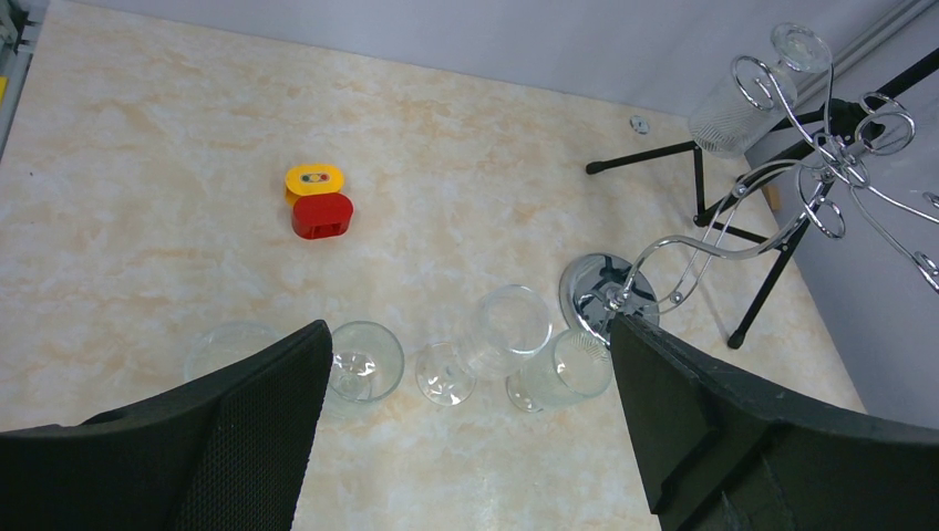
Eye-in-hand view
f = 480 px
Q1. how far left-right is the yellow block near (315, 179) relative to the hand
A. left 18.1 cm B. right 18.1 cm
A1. A.

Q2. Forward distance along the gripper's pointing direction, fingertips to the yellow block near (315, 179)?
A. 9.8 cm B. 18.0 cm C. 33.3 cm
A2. C.

